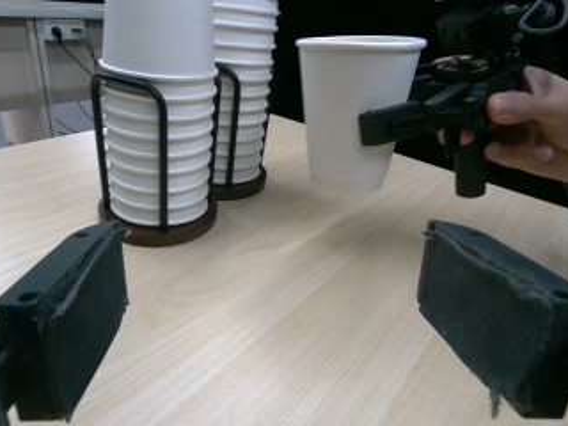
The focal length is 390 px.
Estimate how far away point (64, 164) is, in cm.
42.8
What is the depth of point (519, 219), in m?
0.407
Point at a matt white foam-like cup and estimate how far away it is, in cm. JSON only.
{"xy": [357, 66], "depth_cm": 25.2}
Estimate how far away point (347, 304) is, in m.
0.275
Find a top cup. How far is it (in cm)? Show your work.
Position in the image: (158, 41)
Endpoints: (103, 39), (212, 39)
Apparent span = 212 - 103 = 109 px
True span ≈ 7.4 cm
Depth = focal length × true span / apparent span = 390 × 7.4 / 109 = 26.5 cm
